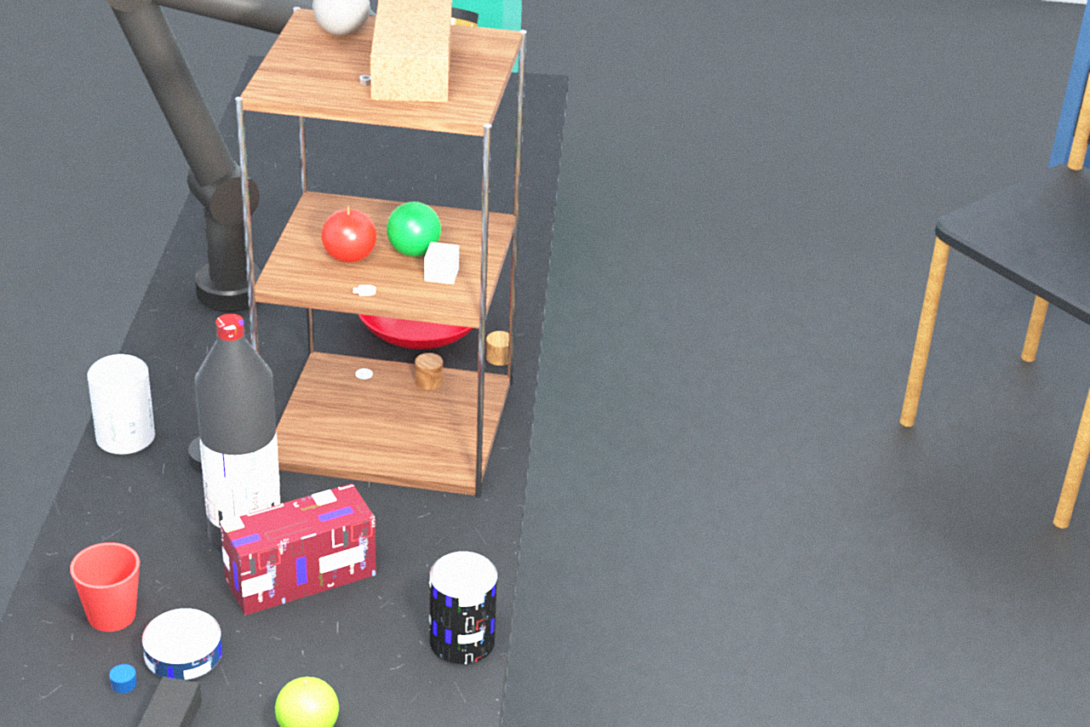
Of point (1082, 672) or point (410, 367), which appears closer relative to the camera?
point (410, 367)

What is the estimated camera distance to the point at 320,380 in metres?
2.404

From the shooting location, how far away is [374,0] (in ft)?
16.643

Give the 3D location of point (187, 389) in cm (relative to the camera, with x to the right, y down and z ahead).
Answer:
(-48.0, 3.5, 239.6)

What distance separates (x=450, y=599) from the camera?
193.9cm

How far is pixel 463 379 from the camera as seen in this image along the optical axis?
7.936 feet

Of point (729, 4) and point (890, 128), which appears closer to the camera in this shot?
point (890, 128)

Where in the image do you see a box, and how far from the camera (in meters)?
(411,50), 1.955 meters

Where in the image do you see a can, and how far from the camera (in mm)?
(462, 608), 1944 mm

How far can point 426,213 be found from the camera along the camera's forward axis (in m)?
2.156

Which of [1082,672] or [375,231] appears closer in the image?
[375,231]

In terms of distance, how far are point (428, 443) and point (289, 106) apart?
53.1 centimetres

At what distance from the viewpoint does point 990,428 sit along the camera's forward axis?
3.544 meters

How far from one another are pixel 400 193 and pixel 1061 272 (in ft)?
3.920

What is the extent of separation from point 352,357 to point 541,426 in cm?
107.8

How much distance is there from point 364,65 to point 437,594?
23.98 inches

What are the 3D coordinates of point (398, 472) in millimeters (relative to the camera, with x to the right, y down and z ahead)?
(-186, 137, 2252)

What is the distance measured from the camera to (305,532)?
80.05 inches

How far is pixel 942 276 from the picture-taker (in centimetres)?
333.5
